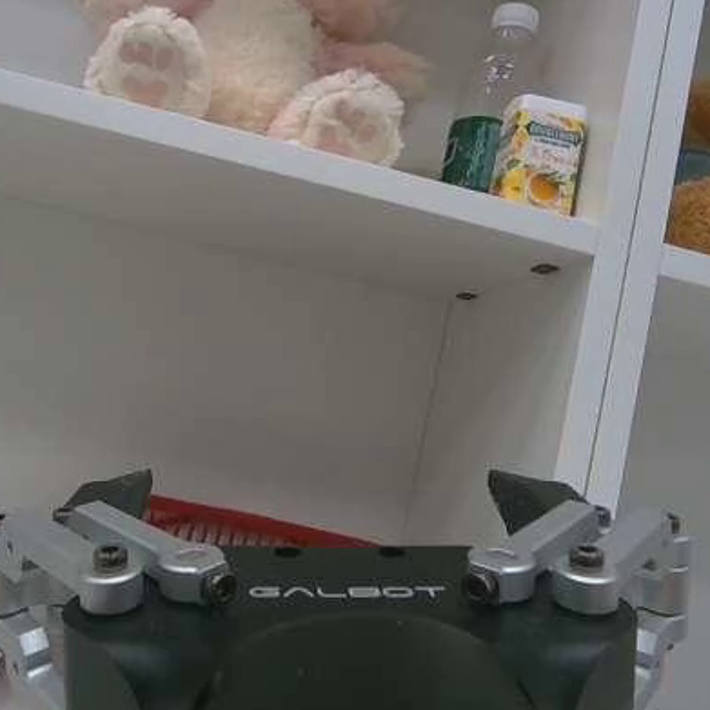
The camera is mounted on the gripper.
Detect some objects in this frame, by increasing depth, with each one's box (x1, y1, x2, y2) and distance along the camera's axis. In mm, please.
- yellow drink carton: [490, 94, 587, 216]; 420 mm
- clear plastic bottle: [441, 2, 539, 191]; 498 mm
- red plastic basket: [143, 496, 374, 547]; 569 mm

